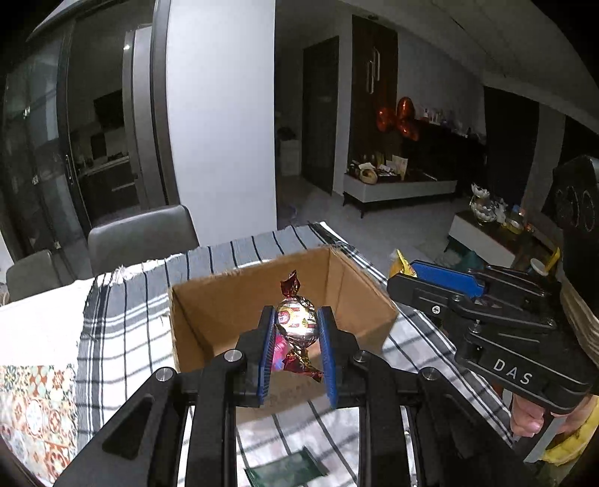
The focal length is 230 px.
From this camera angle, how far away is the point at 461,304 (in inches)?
3.54

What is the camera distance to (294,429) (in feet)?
0.804

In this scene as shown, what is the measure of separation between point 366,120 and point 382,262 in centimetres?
155.7

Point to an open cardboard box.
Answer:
(210, 311)

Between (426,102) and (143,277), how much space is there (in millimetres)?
3465

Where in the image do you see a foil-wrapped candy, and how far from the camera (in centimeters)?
[296,322], 11.3 centimeters

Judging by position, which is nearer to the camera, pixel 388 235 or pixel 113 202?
pixel 388 235

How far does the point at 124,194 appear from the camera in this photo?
2425 mm

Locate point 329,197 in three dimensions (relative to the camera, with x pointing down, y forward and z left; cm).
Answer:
(-72.1, 282.2, -40.8)

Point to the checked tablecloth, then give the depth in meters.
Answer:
[124, 330], 0.353 meters

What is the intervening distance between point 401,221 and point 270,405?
2486mm

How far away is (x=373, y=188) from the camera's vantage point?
7.159 feet

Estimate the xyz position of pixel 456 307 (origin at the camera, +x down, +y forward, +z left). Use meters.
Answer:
(0.026, 0.090, -0.078)

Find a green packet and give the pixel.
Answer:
[288,470]

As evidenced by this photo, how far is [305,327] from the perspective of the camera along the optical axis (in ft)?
0.364

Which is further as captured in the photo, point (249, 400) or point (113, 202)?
point (113, 202)

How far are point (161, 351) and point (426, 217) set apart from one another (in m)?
2.841

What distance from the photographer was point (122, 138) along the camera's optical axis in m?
2.279

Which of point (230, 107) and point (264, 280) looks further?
point (230, 107)

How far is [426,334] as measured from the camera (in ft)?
1.198

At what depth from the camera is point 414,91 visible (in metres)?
2.086
